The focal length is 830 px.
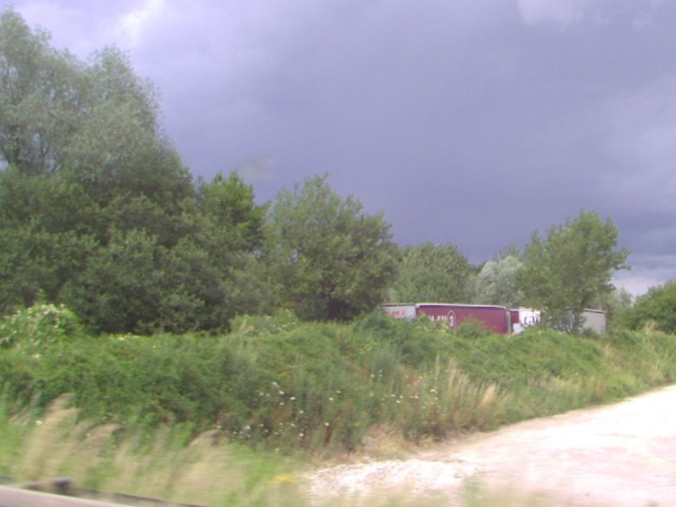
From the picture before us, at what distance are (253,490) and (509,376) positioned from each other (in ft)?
88.0

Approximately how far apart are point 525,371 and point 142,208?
1711cm

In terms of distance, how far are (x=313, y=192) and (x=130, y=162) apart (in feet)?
30.5

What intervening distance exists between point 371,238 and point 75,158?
14.8 metres

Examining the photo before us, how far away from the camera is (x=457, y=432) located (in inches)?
1066

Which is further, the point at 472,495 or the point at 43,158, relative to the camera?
the point at 43,158

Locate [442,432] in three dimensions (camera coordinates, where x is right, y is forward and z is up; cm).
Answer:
(335, 2617, -552)

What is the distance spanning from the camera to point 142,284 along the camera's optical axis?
100.0 ft

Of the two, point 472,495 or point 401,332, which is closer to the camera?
point 472,495

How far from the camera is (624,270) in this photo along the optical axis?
162ft

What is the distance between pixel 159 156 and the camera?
3642 cm

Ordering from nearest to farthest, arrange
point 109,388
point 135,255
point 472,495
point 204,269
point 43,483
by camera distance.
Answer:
point 43,483
point 472,495
point 109,388
point 135,255
point 204,269

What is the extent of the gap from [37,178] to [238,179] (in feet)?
52.0

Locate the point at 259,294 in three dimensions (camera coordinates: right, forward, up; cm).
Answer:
(-292, 3278, -158)

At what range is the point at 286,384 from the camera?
73.0 feet

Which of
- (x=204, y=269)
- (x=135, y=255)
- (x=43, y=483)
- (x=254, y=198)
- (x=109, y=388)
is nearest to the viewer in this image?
(x=43, y=483)

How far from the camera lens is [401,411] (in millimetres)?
25140

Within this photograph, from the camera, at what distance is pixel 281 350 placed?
24.8 m

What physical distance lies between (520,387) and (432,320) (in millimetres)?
8944

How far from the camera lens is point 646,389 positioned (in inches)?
1771

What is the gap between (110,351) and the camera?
19788mm

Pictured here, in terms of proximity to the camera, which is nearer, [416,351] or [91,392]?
[91,392]

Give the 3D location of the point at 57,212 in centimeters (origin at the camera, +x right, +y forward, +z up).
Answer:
(-990, 3193, 132)
